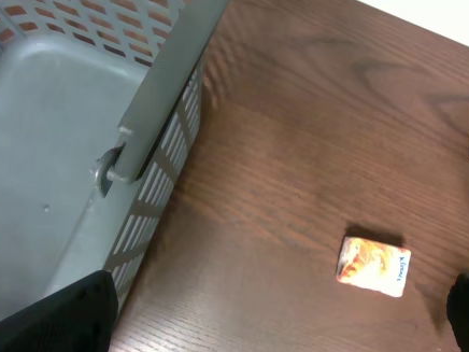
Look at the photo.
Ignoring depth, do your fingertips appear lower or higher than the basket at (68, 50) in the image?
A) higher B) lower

B)

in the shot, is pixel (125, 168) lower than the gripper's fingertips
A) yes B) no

B)

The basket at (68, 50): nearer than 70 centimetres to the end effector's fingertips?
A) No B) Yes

B)

